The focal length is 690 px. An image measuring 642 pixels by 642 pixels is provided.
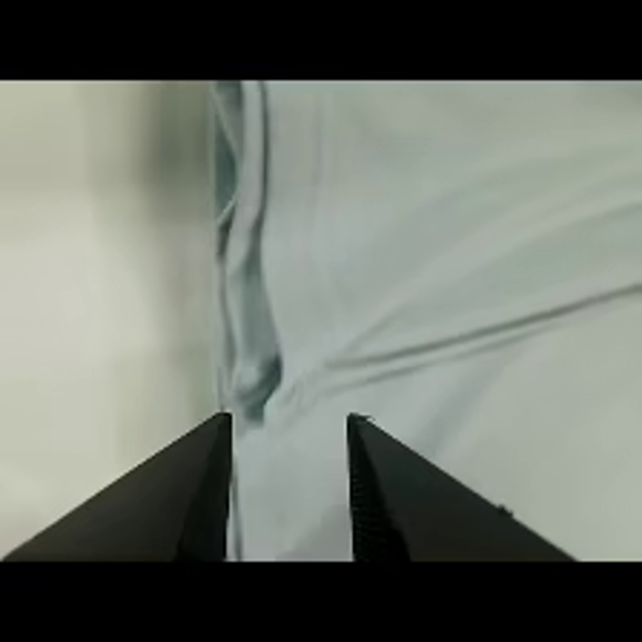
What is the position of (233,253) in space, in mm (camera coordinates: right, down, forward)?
(-20, -24, 214)

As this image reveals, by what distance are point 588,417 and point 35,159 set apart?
259mm

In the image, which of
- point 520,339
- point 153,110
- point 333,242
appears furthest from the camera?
point 520,339

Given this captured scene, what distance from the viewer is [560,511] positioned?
0.33 meters

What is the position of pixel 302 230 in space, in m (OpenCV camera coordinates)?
(0.001, -0.033, 0.222)

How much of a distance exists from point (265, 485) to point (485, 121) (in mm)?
151

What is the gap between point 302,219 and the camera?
0.724ft

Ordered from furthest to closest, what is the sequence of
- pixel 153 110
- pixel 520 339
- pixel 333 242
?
pixel 520 339 > pixel 333 242 > pixel 153 110

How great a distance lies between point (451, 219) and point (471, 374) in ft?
0.22

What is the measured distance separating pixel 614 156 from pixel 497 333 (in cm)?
8.2

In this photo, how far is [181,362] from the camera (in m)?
0.22

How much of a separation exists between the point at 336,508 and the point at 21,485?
117 mm

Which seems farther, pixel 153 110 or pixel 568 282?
pixel 568 282

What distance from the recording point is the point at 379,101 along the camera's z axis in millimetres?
216

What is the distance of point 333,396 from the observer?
25.2 centimetres

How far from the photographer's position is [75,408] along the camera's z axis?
0.21 meters

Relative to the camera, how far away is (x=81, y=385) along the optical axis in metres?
0.21

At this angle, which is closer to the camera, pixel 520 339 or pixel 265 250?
pixel 265 250

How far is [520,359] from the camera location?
285mm

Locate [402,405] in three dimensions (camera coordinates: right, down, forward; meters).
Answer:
(0.040, 0.028, 0.267)

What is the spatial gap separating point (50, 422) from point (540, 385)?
0.652 feet

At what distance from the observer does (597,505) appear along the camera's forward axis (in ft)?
1.14

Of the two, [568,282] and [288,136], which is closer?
[288,136]
